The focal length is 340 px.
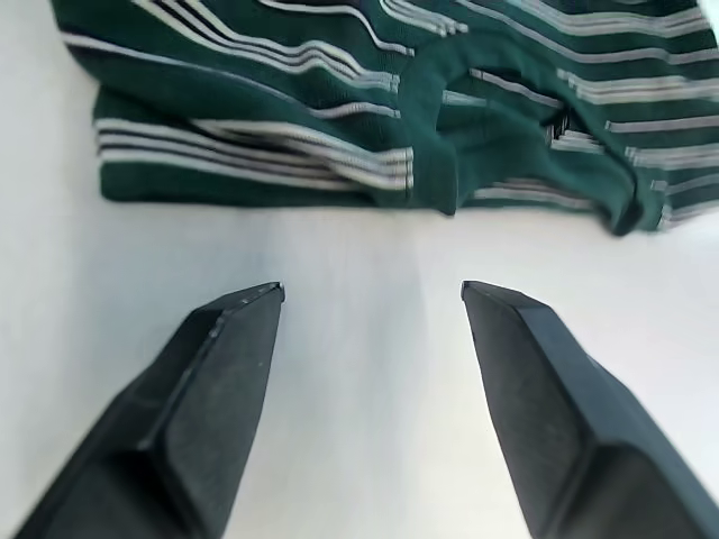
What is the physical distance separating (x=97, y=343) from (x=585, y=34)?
0.271 metres

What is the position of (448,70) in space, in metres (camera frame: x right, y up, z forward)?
(0.037, 0.092, 0.147)

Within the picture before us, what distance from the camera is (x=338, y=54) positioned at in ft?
0.396

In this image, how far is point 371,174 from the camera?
11.9 cm

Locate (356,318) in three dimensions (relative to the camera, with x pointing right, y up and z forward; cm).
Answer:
(-0.2, -1.2, 12.0)

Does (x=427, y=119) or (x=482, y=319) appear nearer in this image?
(x=482, y=319)

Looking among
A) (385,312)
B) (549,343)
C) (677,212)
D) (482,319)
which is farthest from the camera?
(677,212)

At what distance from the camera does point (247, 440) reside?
76 mm

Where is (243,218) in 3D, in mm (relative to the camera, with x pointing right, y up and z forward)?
(-38, 21, 109)

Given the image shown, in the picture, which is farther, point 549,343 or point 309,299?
point 309,299

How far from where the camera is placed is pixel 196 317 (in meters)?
0.067

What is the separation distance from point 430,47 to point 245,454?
16.2cm

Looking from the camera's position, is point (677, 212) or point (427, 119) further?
point (677, 212)

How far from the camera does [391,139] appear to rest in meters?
0.122

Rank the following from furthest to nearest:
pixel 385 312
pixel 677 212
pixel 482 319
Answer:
1. pixel 677 212
2. pixel 385 312
3. pixel 482 319

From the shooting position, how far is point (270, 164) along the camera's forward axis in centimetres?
11.0

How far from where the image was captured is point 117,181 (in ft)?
0.312

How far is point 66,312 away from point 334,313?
7.3cm

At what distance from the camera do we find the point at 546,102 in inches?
6.78

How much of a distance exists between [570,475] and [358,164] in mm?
100

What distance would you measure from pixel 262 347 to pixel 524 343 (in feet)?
0.196

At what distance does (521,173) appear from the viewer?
158mm

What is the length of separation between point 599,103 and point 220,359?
0.762 feet
